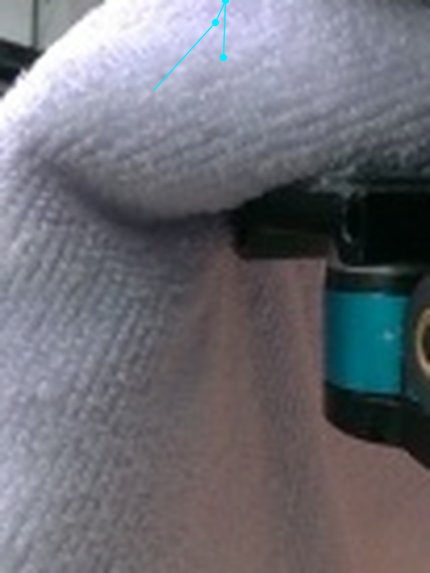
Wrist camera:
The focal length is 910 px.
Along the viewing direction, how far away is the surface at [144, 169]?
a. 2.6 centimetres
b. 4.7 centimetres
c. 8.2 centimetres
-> c.
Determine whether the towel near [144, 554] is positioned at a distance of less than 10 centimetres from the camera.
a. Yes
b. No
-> a.
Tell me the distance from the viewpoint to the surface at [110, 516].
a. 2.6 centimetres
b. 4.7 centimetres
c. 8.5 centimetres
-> c.
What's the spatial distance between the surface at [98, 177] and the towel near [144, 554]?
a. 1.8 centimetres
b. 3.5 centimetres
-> b.
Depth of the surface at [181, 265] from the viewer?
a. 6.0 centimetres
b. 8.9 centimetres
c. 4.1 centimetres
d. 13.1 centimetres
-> b.
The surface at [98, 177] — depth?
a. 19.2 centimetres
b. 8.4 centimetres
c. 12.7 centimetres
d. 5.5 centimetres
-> b.
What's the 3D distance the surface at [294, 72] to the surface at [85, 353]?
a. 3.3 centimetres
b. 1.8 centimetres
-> a.
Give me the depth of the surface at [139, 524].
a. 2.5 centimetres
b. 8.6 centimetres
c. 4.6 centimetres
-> b.
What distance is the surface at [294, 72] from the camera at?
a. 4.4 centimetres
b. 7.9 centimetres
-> b.
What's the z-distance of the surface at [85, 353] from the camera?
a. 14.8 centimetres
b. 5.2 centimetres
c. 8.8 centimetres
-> c.
